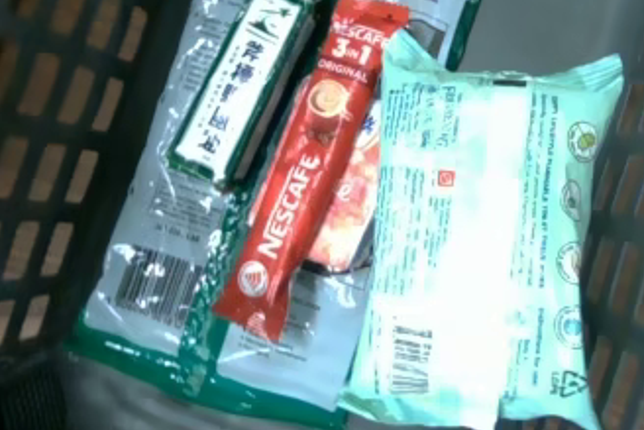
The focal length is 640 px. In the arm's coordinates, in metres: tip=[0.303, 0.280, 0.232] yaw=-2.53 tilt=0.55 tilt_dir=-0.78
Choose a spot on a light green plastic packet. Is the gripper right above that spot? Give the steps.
Light green plastic packet: at (468, 358)
Spot straight below the gripper: (425, 294)
Error right in the image ≈ 0.013 m
Error up in the image ≈ -0.019 m
Image right, in the arm's axes = (cos(yaw), sin(yaw)) = (cos(-2.53), sin(-2.53)) = (-0.819, -0.574)
Image up, in the arm's axes = (-sin(yaw), cos(yaw)) = (0.574, -0.819)
Move = error right × image right + error up × image up = 0.013 × (-0.819, -0.574) + (-0.019) × (0.574, -0.819) = (-0.022, 0.008) m
New position = tip + move = (0.303, 0.280) + (-0.022, 0.008) = (0.281, 0.288) m
Length of the move = √((-0.022)² + 0.008²) = 0.023 m
Lined up (within 0.02 m)? 0.023 ≥ 0.02, so no
